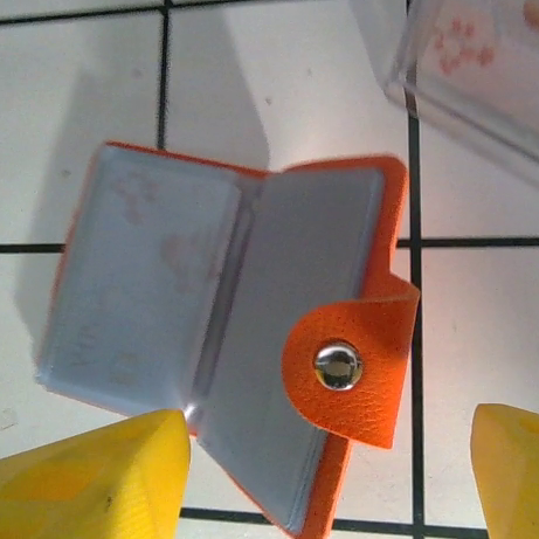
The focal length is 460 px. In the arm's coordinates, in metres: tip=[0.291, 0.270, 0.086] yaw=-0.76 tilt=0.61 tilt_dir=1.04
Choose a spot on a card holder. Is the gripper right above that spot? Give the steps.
Card holder: at (207, 278)
Spot straight below the gripper: (327, 433)
Offset right in the image ≈ -0.053 m
Offset up in the image ≈ 0.040 m
Image right, in the arm's axes = (cos(yaw), sin(yaw)) = (cos(-0.76), sin(-0.76)) = (0.725, -0.689)
Image up, in the arm's axes = (-sin(yaw), cos(yaw)) = (0.689, 0.725)
Move = offset right × image right + offset up × image up = -0.053 × (0.725, -0.689) + 0.040 × (0.689, 0.725) = (-0.011, 0.066) m
Goal = tip + move = (0.291, 0.270) + (-0.011, 0.066) = (0.280, 0.336) m
Length of the move = √((-0.011)² + 0.066²) = 0.067 m
Lined up (within 0.02 m)? 0.067 ≥ 0.02, so no
